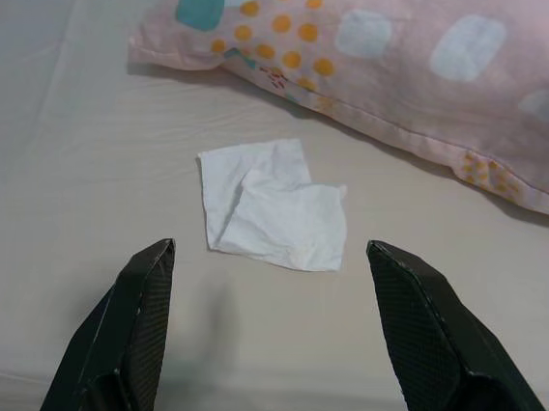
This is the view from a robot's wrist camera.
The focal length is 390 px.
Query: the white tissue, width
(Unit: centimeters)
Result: Around 11.4 cm, I'd say.
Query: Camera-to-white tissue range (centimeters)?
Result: The white tissue sits about 32.0 cm away.
